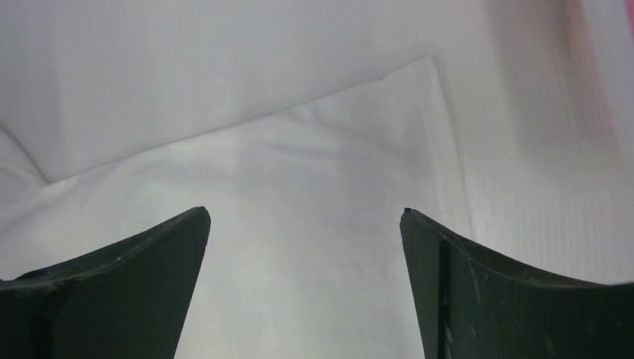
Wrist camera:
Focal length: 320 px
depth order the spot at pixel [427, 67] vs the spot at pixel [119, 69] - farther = spot at pixel [119, 69]
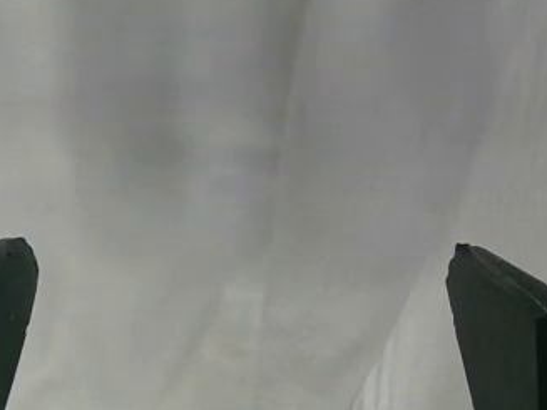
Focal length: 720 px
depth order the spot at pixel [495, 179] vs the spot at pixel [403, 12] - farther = spot at pixel [495, 179]
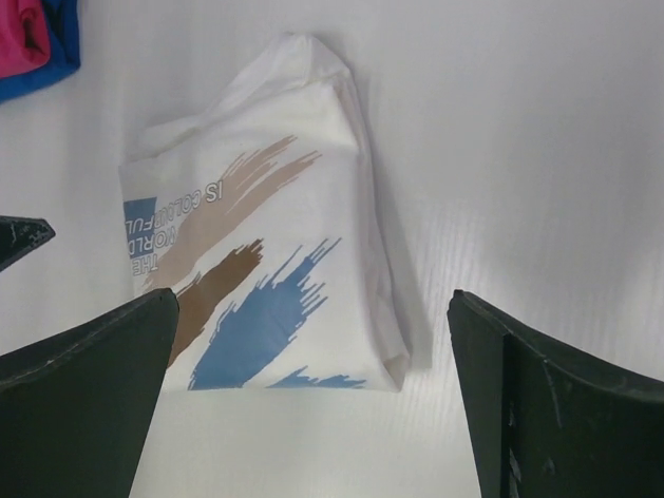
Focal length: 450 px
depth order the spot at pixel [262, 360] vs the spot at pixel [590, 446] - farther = spot at pixel [262, 360]
